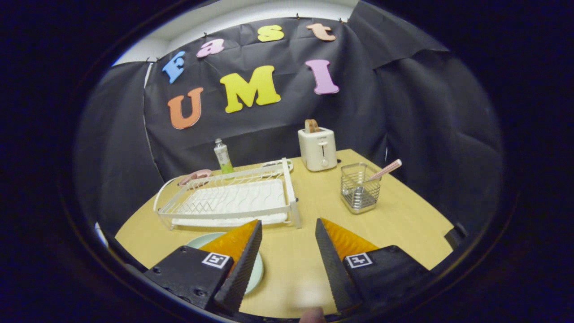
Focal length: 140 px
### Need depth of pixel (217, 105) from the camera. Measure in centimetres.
About 74.2 centimetres

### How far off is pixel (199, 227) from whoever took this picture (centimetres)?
About 30.1 centimetres

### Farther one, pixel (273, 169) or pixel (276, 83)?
Pixel (276, 83)

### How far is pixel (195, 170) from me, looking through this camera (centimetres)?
About 86.4 centimetres

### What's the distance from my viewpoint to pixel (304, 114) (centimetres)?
About 80.9 centimetres

